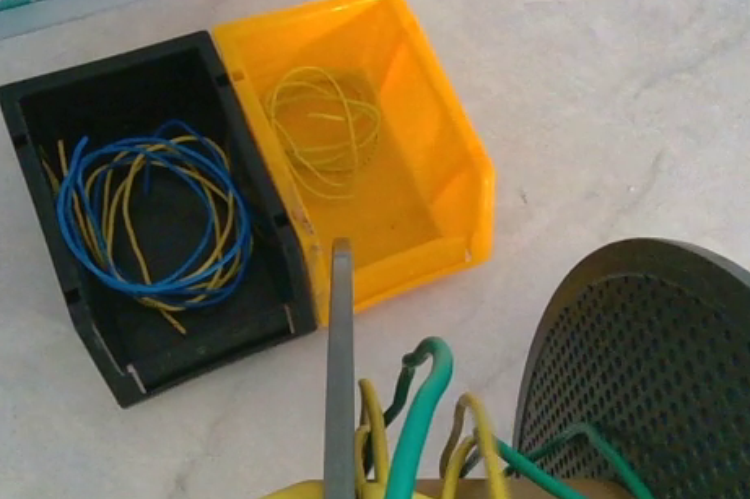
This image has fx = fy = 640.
> Could you tell me whether the black box would fit into a gap 7 cm wide?
no
> Which one is more distant from the lens: the perforated spool or the black box? Reply in plain English.
That would be the black box.
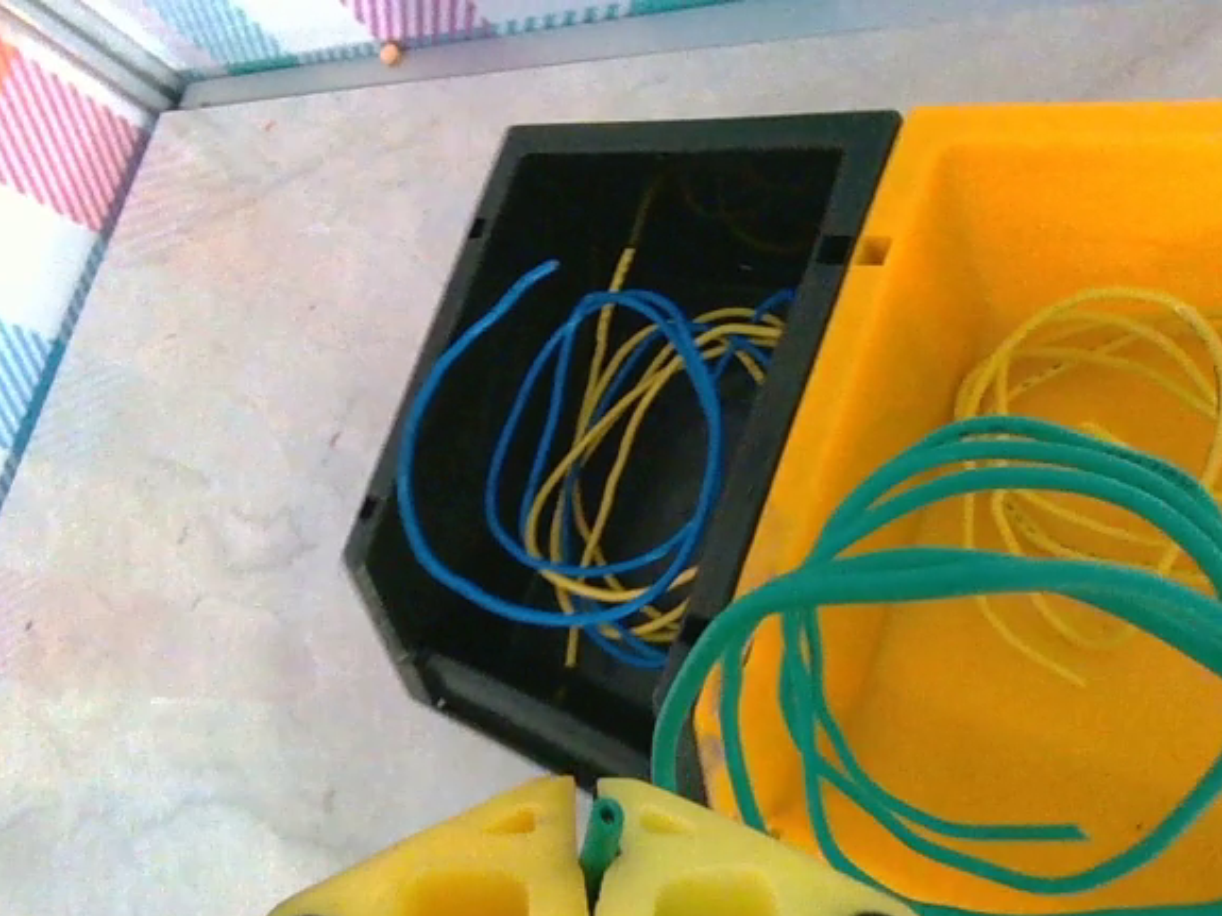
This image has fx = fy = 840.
> Which one is more distant from the lens: the glossy yellow plastic bin or the black box? Reply in plain English.
That would be the black box.
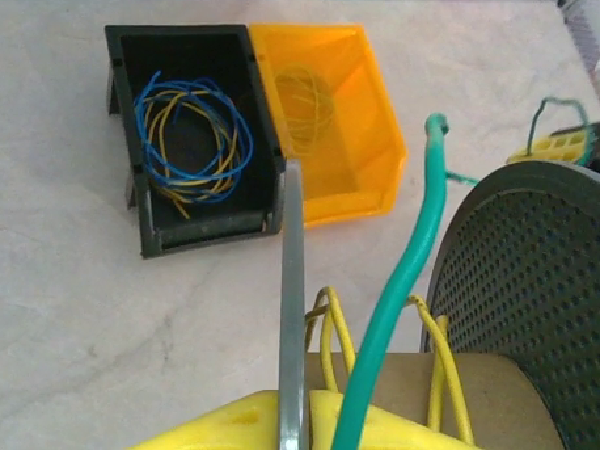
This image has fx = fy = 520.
> Which one is more distant from the lens: the yellow bin at 334,120 or the black bin at 189,51? Reply in plain English.
That would be the yellow bin.
